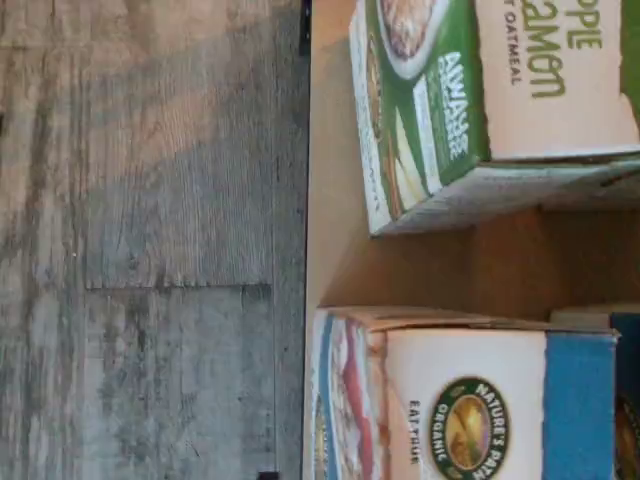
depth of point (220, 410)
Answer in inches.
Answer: The depth is 16.8 in.
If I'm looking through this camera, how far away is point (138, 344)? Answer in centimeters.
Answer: Roughly 42.8 cm from the viewpoint.
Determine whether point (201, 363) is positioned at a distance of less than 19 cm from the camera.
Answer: no
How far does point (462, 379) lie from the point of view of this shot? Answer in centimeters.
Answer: It's about 15.7 cm away.
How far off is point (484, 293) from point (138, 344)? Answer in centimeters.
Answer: Estimated: 24.1 cm.
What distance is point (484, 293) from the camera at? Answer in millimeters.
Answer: Point (484, 293) sits about 360 mm away.
